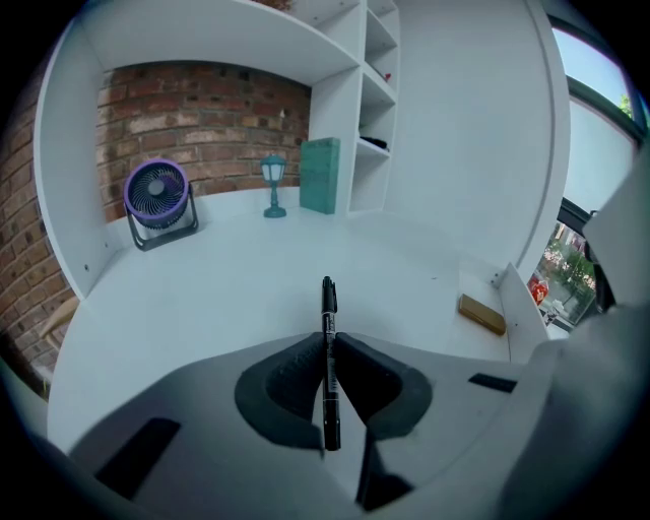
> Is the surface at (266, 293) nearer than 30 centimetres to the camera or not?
Yep
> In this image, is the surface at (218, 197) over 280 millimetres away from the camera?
Yep
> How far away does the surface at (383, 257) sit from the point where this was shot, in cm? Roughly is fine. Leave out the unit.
28
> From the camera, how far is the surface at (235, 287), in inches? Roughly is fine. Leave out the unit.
7
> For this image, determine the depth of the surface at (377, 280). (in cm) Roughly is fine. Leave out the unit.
21
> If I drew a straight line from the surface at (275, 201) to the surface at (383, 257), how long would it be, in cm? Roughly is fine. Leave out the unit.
37
